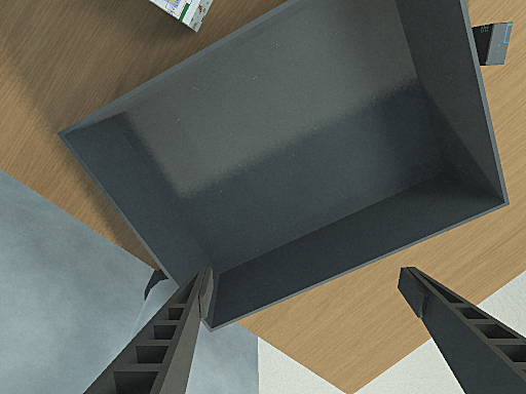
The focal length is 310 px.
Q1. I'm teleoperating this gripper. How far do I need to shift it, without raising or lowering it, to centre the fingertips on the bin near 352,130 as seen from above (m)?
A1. 0.03 m

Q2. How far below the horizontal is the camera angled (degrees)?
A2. 68 degrees

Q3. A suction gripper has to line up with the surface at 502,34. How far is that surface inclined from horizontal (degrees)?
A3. 0 degrees

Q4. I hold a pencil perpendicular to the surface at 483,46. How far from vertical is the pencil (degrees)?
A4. 89 degrees

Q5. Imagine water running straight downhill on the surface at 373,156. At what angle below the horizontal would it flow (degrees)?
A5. 0 degrees

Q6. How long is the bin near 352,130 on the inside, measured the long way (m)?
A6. 0.33 m

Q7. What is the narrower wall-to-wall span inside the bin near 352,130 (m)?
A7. 0.25 m

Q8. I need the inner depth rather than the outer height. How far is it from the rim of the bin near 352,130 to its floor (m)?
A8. 0.10 m

